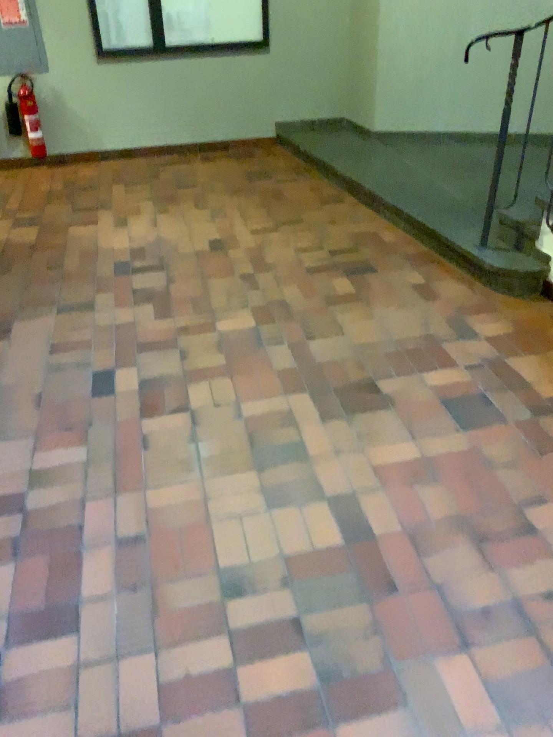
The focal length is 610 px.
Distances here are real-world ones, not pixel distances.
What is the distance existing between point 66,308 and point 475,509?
7.49ft

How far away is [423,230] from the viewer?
12.7 ft

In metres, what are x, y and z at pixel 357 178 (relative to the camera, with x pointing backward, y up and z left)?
(-4.55, 1.35, -0.61)

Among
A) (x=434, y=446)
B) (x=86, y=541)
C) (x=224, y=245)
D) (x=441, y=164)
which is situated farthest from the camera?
(x=441, y=164)

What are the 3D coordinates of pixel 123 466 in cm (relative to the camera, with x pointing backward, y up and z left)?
(-222, -38, 55)

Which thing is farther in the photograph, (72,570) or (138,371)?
(138,371)

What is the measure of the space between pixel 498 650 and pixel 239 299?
84.1 inches

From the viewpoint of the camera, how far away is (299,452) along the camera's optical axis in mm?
2270

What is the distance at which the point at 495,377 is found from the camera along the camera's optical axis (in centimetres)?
262

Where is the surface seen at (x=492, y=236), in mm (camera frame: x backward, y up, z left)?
(-3402, 692, -1207)

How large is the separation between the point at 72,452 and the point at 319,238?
222 centimetres

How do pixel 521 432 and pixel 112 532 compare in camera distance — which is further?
pixel 521 432

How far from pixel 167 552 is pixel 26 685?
0.51 meters

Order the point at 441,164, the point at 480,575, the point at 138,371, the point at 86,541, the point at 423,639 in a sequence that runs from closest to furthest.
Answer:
the point at 423,639, the point at 480,575, the point at 86,541, the point at 138,371, the point at 441,164

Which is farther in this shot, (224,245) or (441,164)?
(441,164)

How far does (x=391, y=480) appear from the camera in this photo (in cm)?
213

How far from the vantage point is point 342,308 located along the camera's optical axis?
3.16 metres

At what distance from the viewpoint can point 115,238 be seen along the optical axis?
3998mm

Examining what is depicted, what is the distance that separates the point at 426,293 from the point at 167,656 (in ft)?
7.46

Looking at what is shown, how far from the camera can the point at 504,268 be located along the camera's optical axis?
10.9ft

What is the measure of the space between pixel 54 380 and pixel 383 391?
1.43 metres

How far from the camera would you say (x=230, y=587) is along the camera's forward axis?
1.78 m

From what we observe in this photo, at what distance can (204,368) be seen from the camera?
108 inches
